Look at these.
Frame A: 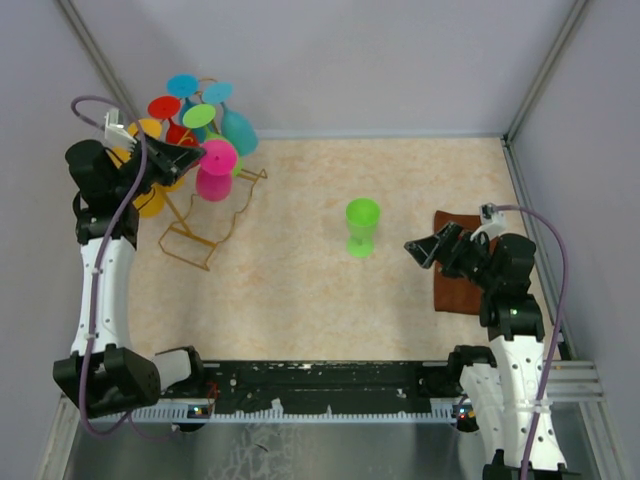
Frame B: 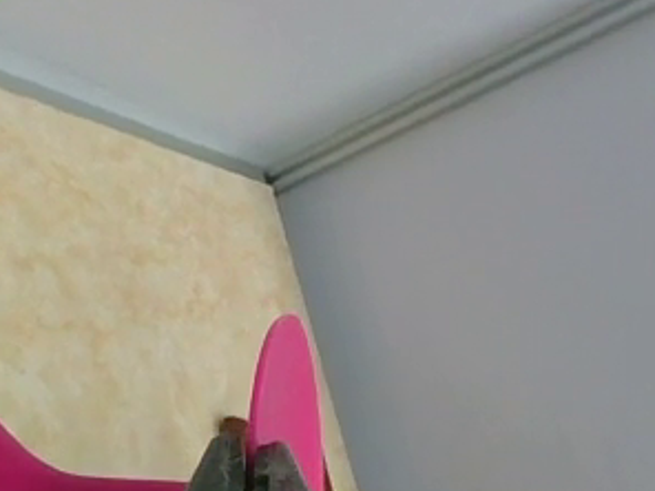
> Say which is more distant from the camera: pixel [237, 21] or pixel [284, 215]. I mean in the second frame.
pixel [284, 215]
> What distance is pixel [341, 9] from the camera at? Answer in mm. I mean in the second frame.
834 mm
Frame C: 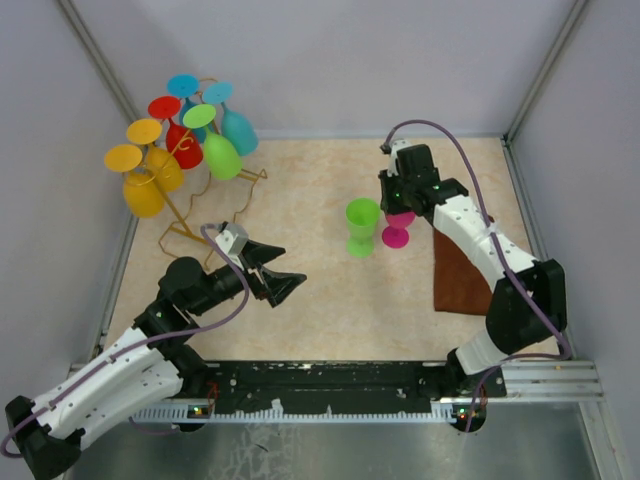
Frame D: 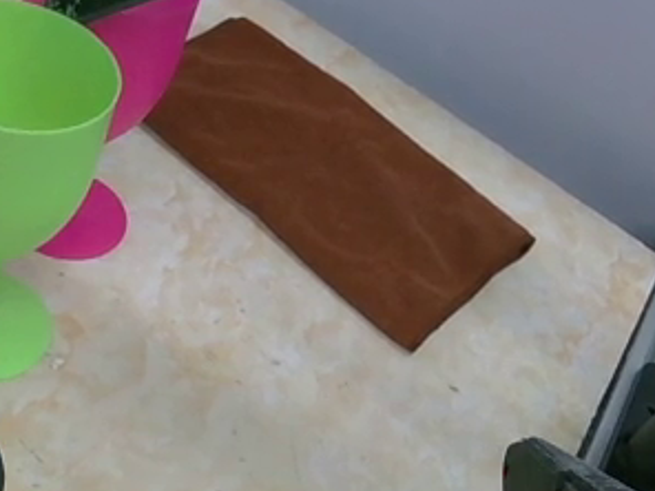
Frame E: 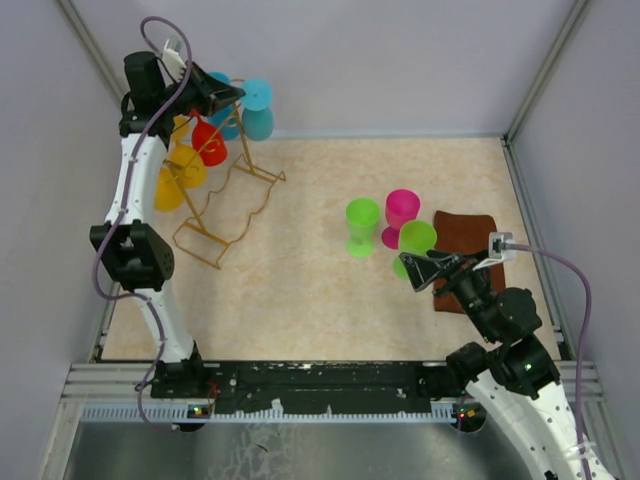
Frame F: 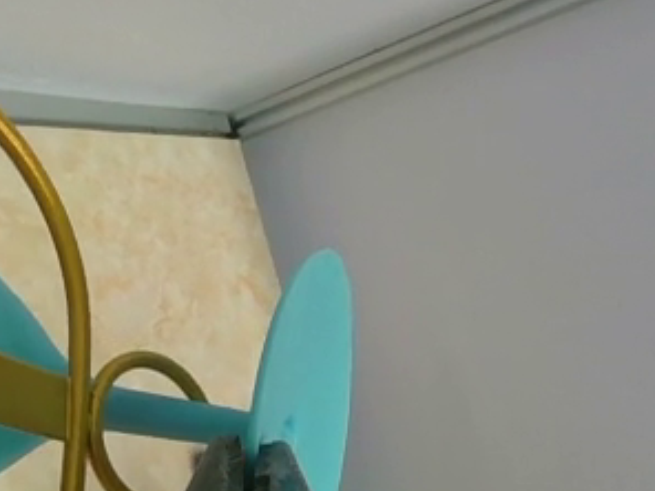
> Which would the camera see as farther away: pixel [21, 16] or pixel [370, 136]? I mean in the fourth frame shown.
pixel [370, 136]
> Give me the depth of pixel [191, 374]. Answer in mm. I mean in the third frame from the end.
469 mm
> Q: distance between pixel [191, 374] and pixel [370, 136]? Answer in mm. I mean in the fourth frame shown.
273 mm
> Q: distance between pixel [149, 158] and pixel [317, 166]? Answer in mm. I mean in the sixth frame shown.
239 mm
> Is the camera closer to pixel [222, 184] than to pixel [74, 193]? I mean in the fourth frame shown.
no
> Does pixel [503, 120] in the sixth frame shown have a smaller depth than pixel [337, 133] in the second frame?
yes
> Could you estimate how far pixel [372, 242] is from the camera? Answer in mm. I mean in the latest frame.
954 mm
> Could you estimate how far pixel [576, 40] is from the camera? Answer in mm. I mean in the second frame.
977 mm
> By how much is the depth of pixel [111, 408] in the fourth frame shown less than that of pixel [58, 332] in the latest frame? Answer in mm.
185 mm
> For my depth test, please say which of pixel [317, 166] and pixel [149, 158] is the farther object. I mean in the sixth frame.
pixel [317, 166]
